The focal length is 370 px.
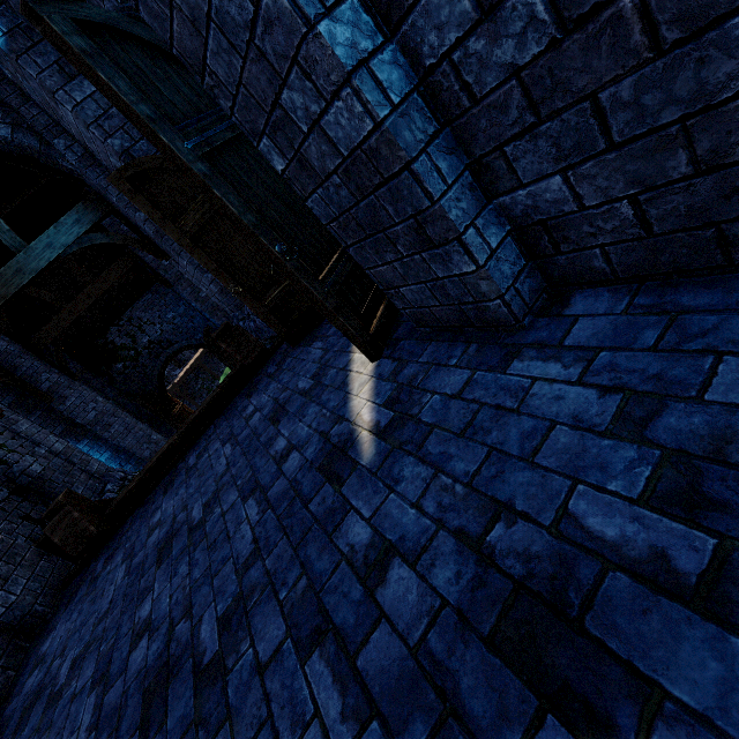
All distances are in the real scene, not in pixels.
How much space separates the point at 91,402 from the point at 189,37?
13222 mm

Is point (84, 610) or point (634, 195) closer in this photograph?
point (634, 195)

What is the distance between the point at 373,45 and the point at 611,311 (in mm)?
1422

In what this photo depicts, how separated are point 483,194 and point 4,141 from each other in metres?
8.36

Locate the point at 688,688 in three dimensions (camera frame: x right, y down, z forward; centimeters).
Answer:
(66, 66, 76)

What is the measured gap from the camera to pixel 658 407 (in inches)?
46.5

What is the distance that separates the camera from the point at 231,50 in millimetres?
1601

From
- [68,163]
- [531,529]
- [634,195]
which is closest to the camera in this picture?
[531,529]

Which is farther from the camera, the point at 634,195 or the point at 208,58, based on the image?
the point at 208,58

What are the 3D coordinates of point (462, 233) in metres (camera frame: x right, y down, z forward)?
(0.42, -0.61, 1.66)

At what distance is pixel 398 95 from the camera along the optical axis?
4.78 feet

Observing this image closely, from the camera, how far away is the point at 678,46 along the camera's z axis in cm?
96

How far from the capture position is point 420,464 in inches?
69.1

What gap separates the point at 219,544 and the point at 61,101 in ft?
15.7

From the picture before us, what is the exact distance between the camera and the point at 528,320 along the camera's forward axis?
1906 millimetres

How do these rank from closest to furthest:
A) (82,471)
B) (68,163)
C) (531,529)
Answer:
(531,529)
(68,163)
(82,471)

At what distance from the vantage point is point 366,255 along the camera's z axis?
7.56ft

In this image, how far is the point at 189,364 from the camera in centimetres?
3453

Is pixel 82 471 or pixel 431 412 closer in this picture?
pixel 431 412

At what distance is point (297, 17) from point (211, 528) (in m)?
3.10

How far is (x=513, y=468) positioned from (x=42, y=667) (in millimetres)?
4669

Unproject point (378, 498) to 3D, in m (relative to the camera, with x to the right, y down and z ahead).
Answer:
(0.04, 0.63, 1.80)

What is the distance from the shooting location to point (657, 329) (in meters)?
1.37
